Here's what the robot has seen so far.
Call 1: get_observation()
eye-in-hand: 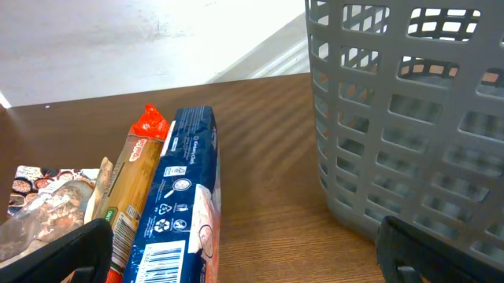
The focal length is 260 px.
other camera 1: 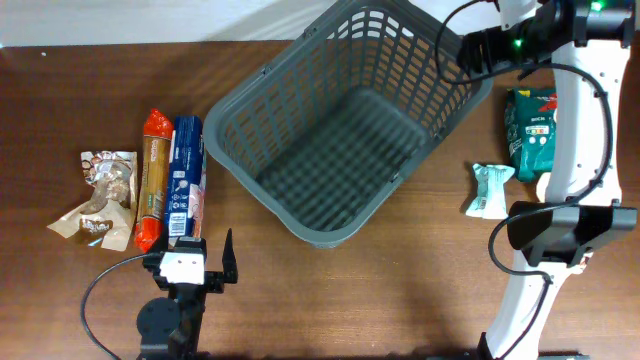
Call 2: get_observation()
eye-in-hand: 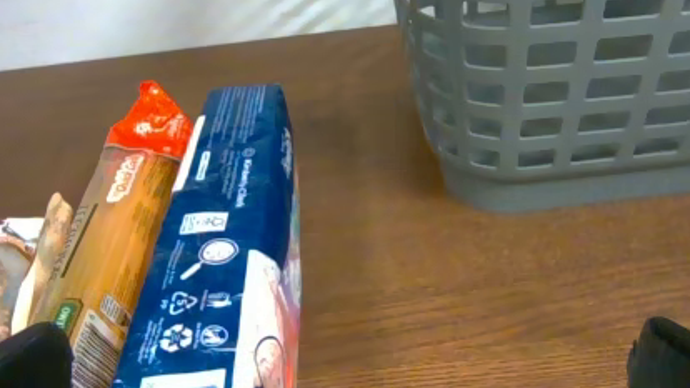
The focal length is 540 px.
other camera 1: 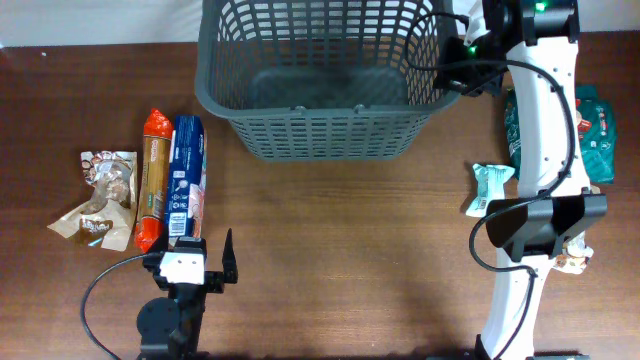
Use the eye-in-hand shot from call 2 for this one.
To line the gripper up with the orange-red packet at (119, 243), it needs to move 5.0 inches left.
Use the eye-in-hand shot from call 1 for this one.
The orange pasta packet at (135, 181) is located 8.6 inches from the end effector's fingertips.
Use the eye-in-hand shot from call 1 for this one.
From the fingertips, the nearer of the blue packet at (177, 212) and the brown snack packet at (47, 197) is the blue packet.
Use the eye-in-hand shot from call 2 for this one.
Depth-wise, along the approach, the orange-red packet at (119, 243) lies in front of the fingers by 6.2 inches.
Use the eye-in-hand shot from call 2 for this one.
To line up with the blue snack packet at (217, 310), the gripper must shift left.
